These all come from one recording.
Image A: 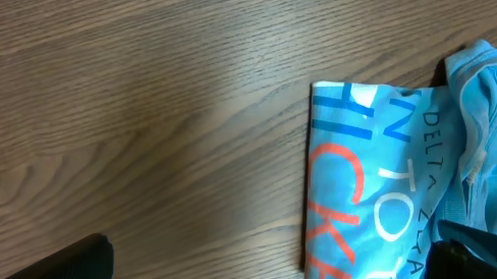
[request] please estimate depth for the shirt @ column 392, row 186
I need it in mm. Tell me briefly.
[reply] About 260 millimetres from the camera.
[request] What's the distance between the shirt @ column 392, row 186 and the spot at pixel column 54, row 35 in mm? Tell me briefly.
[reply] About 300 millimetres, straight-line.
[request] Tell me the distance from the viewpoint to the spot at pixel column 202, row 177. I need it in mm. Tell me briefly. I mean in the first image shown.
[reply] Roughly 302 millimetres.
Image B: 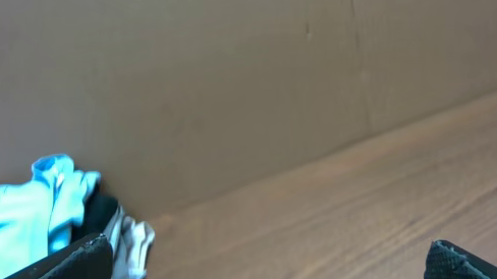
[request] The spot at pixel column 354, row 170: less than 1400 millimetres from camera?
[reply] yes
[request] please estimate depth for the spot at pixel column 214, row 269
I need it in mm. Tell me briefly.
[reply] About 468 millimetres.
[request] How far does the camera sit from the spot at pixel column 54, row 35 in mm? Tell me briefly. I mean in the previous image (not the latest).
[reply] Somewhere near 276 millimetres.
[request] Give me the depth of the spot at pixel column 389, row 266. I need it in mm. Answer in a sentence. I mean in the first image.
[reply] It's roughly 256 millimetres from the lens.
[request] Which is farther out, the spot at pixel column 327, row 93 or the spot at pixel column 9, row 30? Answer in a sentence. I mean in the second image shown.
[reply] That's the spot at pixel column 327, row 93.
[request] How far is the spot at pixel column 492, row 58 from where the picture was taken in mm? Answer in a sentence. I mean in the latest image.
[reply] I'd say 693 millimetres.
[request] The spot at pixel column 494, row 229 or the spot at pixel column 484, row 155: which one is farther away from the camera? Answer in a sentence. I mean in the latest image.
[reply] The spot at pixel column 484, row 155 is further away.
